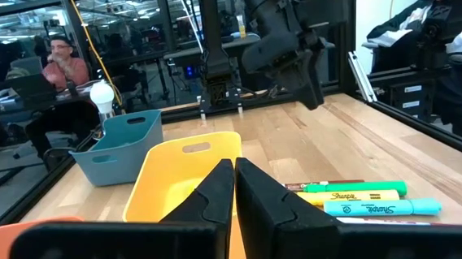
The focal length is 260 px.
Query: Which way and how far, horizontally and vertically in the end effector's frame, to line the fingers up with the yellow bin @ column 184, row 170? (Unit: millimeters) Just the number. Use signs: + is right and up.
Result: -56, -171
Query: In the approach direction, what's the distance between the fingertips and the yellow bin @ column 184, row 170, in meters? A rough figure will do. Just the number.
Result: 0.30
